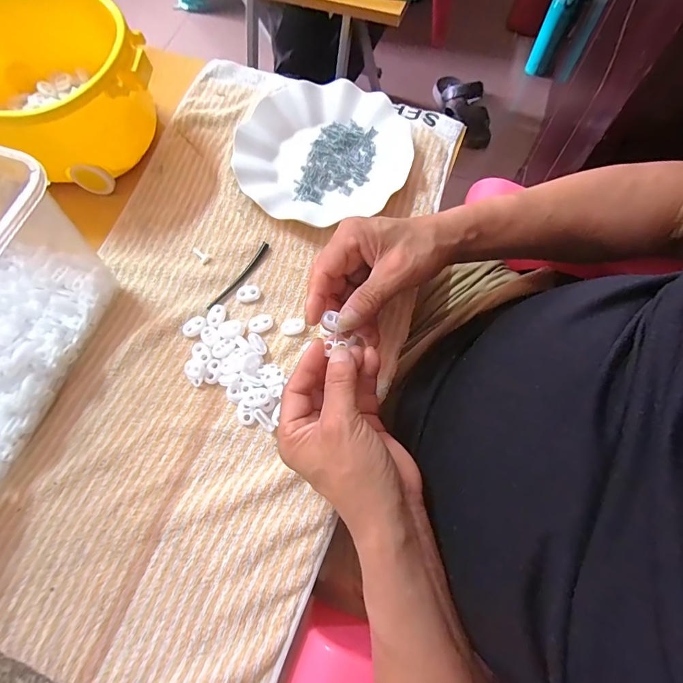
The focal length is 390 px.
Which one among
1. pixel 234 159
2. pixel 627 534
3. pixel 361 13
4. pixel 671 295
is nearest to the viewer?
pixel 627 534

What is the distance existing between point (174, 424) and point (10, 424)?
12.3 centimetres

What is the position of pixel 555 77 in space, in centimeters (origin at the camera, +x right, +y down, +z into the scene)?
(64.6, -79.6, 116.9)

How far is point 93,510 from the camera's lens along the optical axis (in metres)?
0.316

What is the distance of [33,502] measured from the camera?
12.51 inches

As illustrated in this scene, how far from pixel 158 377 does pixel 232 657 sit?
0.224 m

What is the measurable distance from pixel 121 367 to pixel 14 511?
138 mm

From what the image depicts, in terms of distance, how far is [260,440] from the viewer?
0.329 metres

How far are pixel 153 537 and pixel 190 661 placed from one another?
0.294ft

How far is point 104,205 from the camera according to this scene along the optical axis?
43.4cm

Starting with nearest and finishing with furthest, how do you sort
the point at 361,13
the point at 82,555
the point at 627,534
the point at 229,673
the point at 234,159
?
the point at 627,534 < the point at 229,673 < the point at 82,555 < the point at 234,159 < the point at 361,13

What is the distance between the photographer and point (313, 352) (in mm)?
284

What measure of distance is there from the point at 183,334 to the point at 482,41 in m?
1.359

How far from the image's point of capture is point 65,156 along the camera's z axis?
0.377 metres

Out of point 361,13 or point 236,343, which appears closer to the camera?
point 236,343

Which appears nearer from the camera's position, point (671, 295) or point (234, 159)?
point (671, 295)

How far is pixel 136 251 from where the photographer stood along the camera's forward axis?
39.3 cm

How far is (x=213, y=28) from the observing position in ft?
4.537

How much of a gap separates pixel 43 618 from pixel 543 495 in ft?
1.207

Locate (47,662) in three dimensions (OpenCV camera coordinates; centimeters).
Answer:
(-21.4, 23.4, 28.2)

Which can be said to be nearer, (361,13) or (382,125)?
(382,125)

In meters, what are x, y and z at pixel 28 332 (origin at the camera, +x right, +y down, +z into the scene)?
(-0.266, -0.008, 0.330)

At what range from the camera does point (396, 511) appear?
0.233 m
